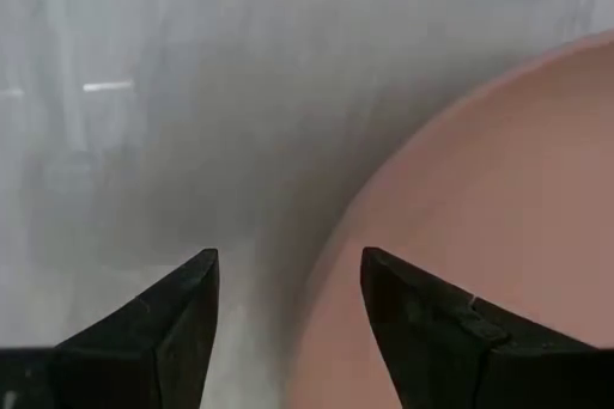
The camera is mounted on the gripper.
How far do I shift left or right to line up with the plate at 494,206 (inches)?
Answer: 2.9 right
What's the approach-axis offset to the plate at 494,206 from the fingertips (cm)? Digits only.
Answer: 3.0
